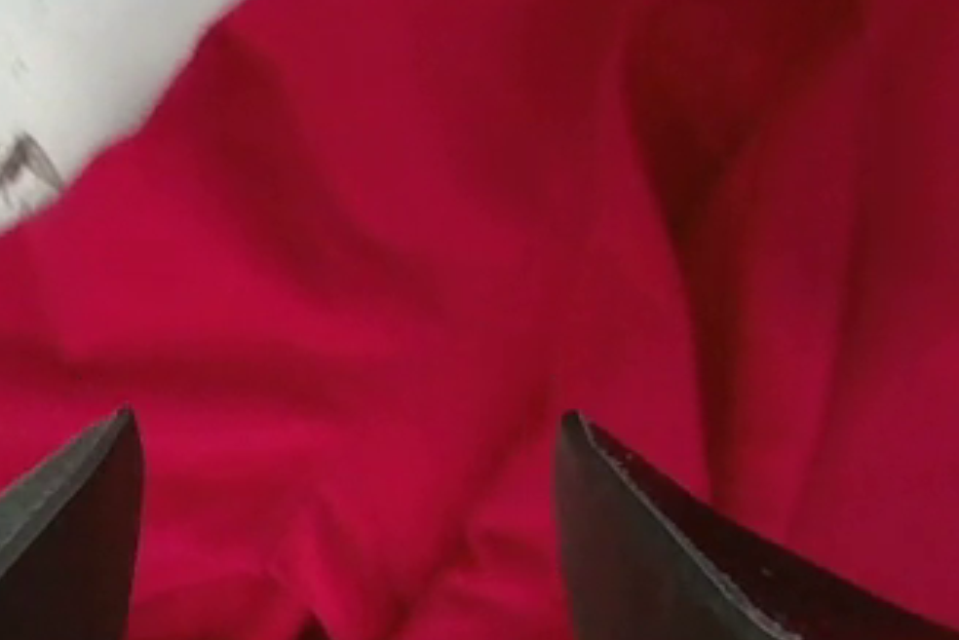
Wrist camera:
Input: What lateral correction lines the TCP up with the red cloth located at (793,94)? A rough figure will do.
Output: Right: 0.07m.
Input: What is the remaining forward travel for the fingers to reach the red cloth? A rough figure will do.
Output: 0.05m.
